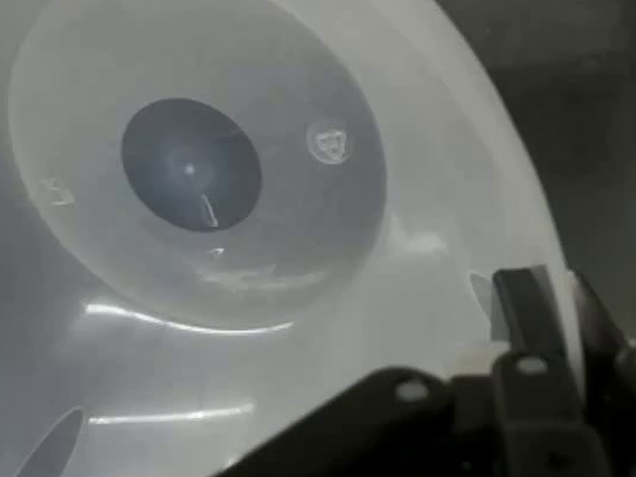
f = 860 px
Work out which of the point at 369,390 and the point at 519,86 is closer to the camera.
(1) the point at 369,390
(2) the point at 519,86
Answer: 1
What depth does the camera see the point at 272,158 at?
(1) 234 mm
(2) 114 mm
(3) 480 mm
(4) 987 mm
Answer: 1
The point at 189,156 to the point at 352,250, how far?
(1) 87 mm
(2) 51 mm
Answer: 2
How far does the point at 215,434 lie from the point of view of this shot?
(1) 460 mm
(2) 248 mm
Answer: 2
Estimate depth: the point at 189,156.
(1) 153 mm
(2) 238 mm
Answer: 2
